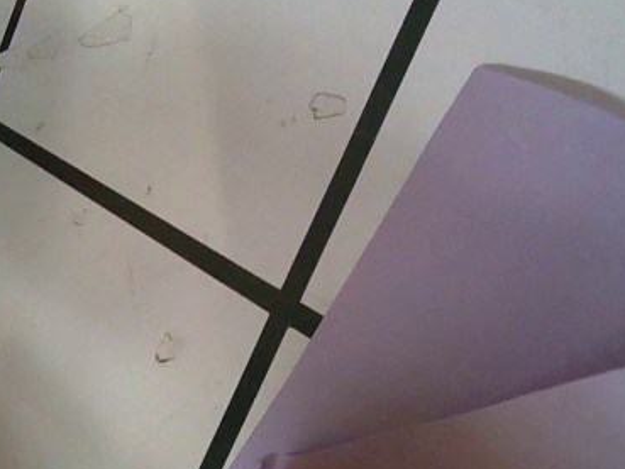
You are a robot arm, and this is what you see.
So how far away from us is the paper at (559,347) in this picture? 8 centimeters.
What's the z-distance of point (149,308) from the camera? About 12 centimeters.
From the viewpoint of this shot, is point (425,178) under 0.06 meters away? no
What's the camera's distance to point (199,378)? About 11 centimeters from the camera.
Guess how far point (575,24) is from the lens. Roughly 9 centimeters from the viewpoint.
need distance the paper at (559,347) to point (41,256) Straight line: 10 centimeters.
